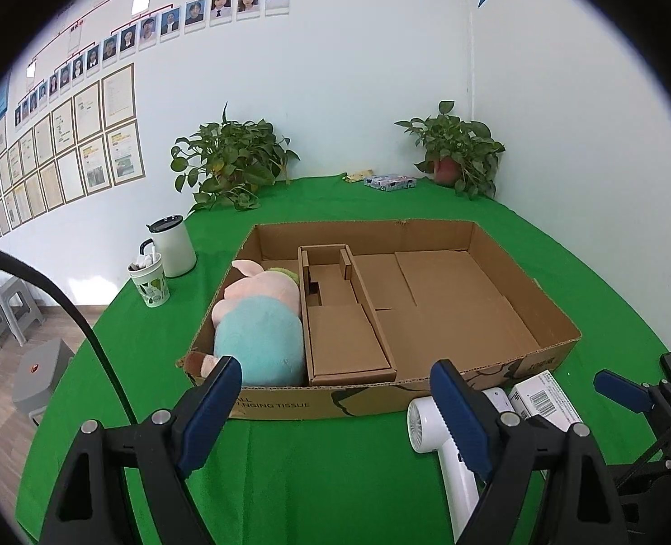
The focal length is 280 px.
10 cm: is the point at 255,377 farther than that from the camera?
Yes

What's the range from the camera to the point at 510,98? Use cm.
78.4

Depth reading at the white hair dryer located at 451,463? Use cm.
18.9

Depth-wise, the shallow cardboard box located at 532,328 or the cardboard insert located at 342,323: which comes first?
cardboard insert

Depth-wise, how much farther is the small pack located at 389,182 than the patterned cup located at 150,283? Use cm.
62.6

